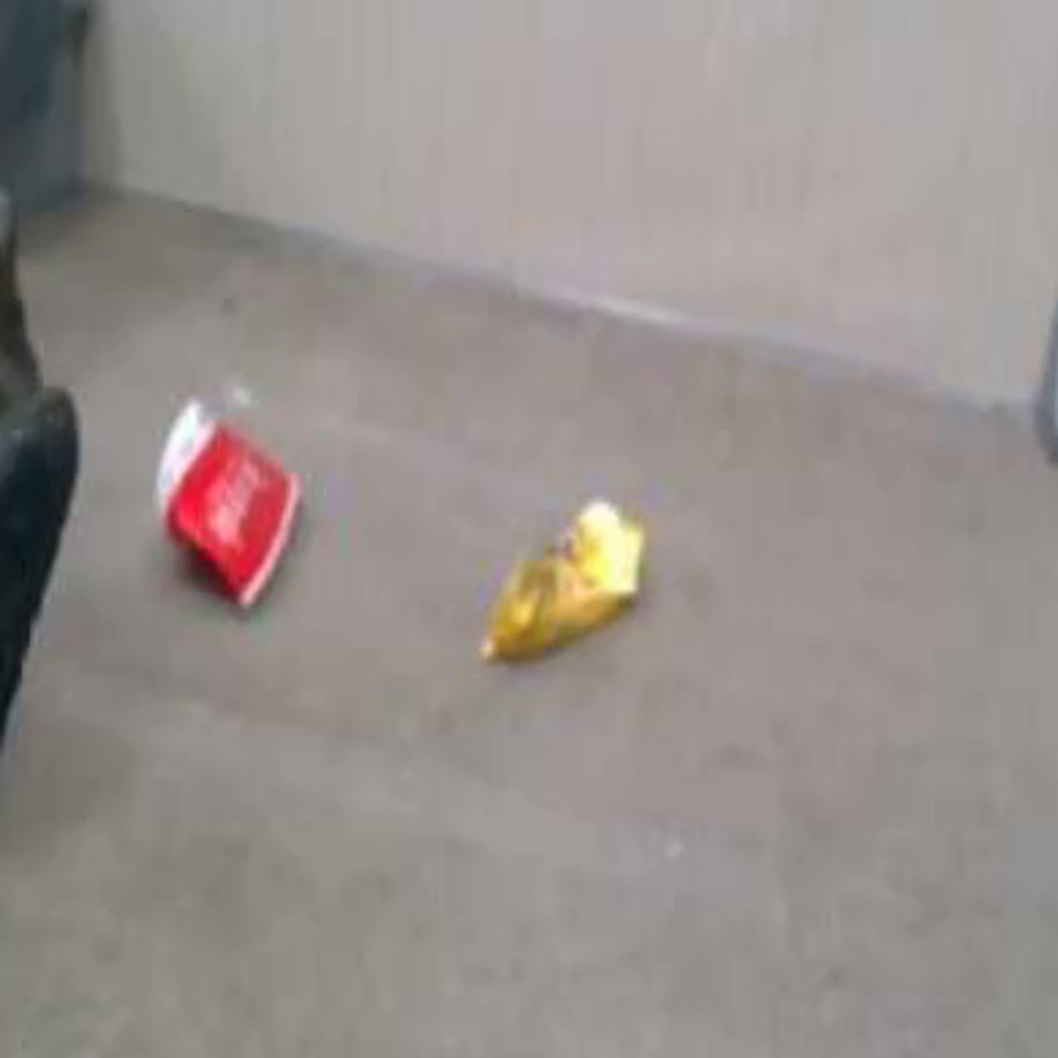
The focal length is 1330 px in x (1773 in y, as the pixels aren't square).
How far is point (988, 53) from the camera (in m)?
1.43
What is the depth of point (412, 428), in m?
1.23
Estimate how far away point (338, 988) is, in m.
0.68
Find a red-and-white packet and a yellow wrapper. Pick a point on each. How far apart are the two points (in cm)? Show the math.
Red-and-white packet: pixel (232, 499), depth ≈ 96.4 cm
Yellow wrapper: pixel (586, 580), depth ≈ 99.4 cm
Difference in the image plane ≈ 26.1 cm
Depth difference = 99.4 - 96.4 = 3.0 cm
Distance = √(difference in the image plane² + depth difference²) = √(26.1² + 3.0²) = 26.3 cm
